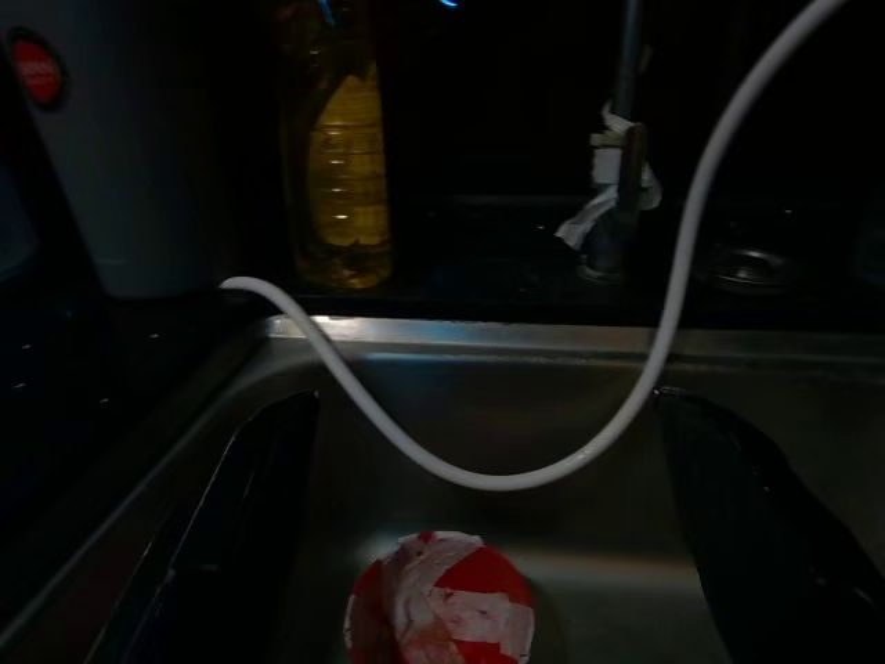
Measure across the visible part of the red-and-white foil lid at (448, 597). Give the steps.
True size ≈ 12.1 cm
Edge pixels: (349, 597), (531, 597)
Size in pixels = 531 − 349 = 182 px
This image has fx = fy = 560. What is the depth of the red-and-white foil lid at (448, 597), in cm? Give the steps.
Distance = focal length × true size / size in pixels = 560 × 12.1 / 182 = 37.2 cm
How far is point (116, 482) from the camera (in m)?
0.271
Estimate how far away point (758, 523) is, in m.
0.073
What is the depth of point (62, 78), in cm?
33.8
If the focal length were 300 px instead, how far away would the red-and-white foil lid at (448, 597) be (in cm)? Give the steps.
Distance = focal length × true size / size in pixels = 300 × 12.1 / 182 = 19.9 cm
